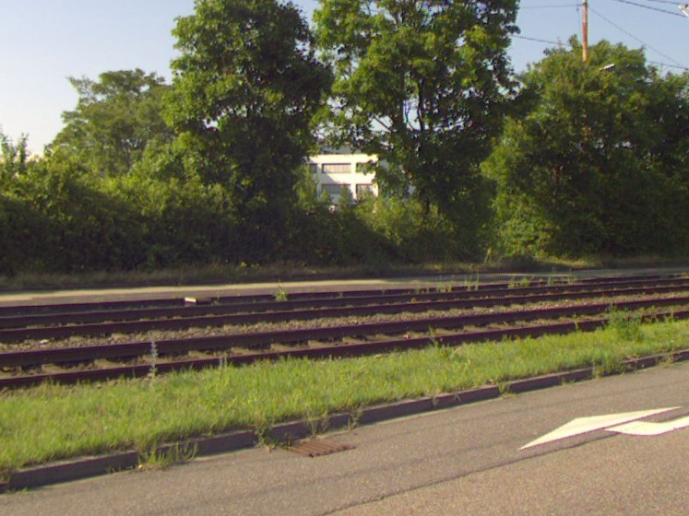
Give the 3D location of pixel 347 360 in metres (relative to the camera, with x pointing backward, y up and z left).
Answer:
(-9.89, -1.06, -0.01)

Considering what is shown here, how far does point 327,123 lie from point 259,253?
839 centimetres

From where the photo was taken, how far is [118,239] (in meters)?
23.4

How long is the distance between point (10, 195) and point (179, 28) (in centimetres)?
726

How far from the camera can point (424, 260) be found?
31.2 meters

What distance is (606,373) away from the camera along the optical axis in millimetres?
10121

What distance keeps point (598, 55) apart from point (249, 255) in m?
18.9

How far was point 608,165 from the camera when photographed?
1538 inches

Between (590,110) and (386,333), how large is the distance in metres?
24.3

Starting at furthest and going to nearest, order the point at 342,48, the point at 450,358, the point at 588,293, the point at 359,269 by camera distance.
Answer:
the point at 342,48, the point at 359,269, the point at 588,293, the point at 450,358

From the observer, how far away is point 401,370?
9219 millimetres

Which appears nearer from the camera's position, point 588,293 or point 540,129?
point 588,293

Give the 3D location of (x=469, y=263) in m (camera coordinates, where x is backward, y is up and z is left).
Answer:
(-31.94, -0.19, -4.20)

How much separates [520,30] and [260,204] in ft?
36.6

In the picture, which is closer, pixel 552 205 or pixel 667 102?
pixel 552 205

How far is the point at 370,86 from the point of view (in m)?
30.8

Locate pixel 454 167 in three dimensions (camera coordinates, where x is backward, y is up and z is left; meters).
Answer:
(-31.60, 2.97, -3.66)

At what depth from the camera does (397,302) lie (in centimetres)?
1913

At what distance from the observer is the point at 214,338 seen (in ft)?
39.3

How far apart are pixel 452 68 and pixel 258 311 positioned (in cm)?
2198

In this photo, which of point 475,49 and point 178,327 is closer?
point 178,327

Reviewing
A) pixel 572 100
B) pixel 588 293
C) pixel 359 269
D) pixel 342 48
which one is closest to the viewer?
pixel 588 293

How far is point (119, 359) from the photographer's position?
36.0ft
